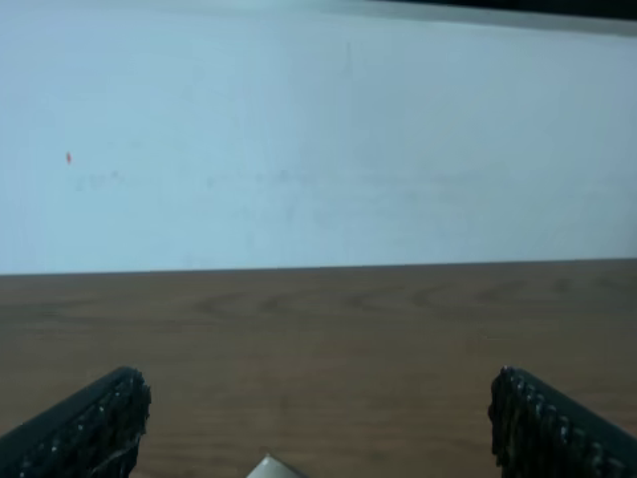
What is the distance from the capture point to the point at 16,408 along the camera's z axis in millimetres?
386

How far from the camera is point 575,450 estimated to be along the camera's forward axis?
0.070 meters

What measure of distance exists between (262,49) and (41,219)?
1.208ft

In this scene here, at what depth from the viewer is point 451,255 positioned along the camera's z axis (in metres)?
0.709

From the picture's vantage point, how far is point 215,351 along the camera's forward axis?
18.62 inches

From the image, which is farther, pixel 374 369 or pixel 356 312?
pixel 356 312

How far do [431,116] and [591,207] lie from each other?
34.2 centimetres

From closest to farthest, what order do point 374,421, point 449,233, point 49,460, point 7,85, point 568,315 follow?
point 49,460
point 374,421
point 7,85
point 568,315
point 449,233

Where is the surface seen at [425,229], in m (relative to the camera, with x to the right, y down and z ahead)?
(0.169, -0.016, 0.680)

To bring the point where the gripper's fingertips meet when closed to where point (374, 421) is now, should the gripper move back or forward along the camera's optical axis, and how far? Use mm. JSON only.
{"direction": "forward", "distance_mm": 299}

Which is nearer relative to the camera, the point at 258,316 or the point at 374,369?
the point at 374,369

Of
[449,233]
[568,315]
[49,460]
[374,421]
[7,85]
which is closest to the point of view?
[49,460]

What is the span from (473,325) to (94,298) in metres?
0.485

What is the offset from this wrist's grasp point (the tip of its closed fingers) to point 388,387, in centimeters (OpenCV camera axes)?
(7.1, 11.7, 34.2)

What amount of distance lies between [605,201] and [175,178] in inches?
27.22

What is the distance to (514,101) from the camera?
2.035ft

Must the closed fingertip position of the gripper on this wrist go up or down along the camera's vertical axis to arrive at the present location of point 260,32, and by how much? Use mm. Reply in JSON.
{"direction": "up", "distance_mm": 289}

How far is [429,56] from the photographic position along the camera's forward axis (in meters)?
0.576

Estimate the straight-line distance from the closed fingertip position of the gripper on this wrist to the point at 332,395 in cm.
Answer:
34.8

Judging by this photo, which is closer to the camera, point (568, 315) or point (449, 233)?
point (568, 315)

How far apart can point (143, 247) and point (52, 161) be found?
0.519 ft

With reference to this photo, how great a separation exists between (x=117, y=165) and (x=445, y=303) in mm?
476

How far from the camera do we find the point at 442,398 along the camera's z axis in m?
0.426

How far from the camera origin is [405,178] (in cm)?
64.0

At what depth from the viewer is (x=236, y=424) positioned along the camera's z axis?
383 millimetres

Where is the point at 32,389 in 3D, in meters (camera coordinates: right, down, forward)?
(-0.270, 0.142, 0.406)

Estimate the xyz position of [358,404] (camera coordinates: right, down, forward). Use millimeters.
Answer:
(39, 159, 412)
